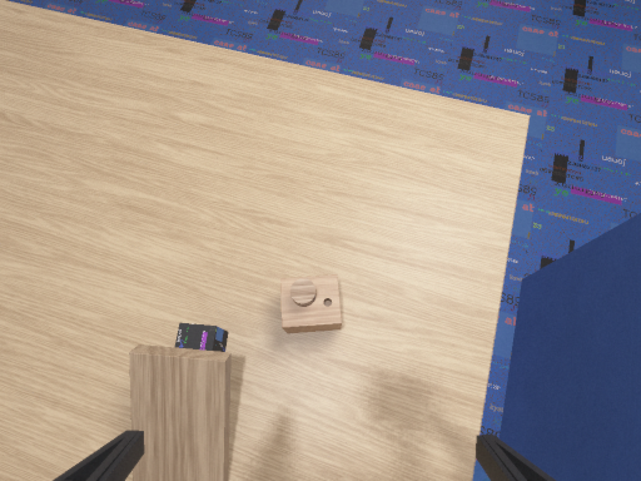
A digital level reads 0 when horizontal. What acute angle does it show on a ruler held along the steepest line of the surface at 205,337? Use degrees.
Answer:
0
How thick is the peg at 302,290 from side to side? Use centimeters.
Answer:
2.8
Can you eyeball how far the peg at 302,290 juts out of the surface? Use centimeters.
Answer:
1.9
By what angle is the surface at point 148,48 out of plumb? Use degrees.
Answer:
90
